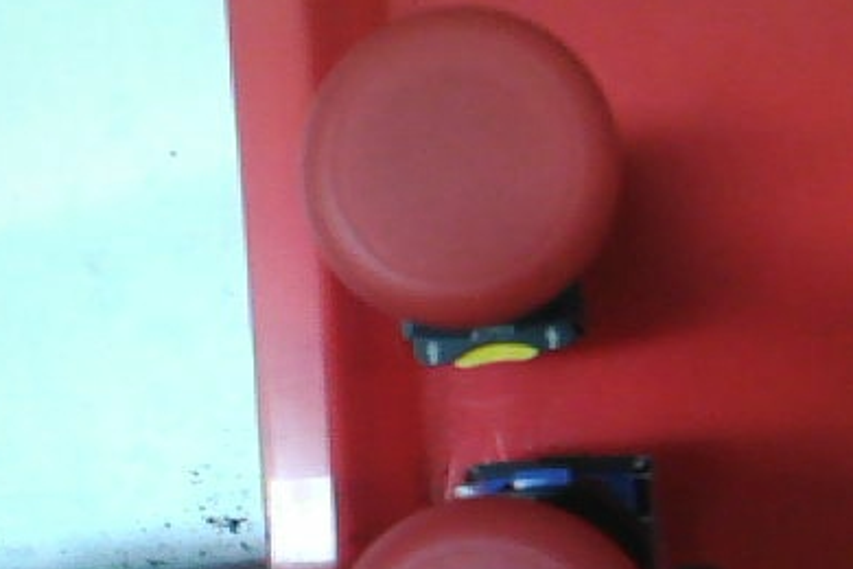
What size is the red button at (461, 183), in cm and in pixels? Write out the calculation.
Physical span ~ 3.8 cm
Edge pixels: (461, 9), (461, 327)
Span in pixels = 327 - 9 = 318 px
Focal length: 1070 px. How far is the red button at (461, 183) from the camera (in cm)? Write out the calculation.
Depth = focal length * physical span / span in pixels = 1070 * 3.8 / 318 = 12.8 cm
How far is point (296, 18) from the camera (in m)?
0.18
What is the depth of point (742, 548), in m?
0.19
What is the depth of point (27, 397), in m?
0.21
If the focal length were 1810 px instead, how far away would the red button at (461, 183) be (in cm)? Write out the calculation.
Depth = focal length * physical span / span in pixels = 1810 * 3.8 / 318 = 21.6 cm
